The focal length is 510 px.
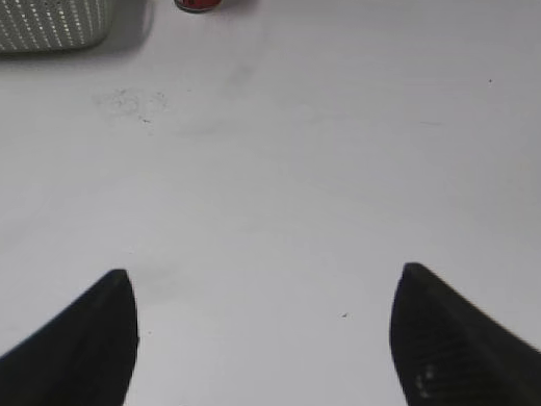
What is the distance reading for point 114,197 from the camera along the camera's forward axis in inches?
15.45

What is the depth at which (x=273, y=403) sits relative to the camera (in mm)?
302

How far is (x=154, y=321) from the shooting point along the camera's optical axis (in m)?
0.332

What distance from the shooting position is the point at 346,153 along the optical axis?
0.424 meters

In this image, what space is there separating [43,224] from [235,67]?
0.227m

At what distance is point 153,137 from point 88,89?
0.089 meters

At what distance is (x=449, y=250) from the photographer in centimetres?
36.9

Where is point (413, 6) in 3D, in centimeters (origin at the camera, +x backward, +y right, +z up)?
(-55.4, 15.5, 21.2)

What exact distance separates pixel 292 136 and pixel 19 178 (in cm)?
22.1

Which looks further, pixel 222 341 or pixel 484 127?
pixel 484 127

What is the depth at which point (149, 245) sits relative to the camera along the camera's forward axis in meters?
0.367

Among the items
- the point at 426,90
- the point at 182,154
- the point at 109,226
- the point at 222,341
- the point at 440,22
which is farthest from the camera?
the point at 440,22

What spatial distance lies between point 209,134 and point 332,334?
0.200 m

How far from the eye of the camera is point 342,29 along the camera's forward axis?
52.7cm

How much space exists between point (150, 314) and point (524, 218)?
0.926 feet

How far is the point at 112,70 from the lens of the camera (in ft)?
1.583

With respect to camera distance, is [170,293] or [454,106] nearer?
[170,293]

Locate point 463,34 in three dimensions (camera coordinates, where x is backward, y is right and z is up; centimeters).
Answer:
(-52.5, 19.7, 17.2)

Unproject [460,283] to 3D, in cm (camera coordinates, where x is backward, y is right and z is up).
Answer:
(-35.3, 13.1, -5.6)

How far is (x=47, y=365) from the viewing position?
79 mm

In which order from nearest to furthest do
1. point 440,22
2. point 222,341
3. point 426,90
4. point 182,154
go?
point 222,341 < point 182,154 < point 426,90 < point 440,22

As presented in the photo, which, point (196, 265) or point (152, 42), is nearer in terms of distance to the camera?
point (196, 265)

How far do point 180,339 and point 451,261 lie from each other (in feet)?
0.637
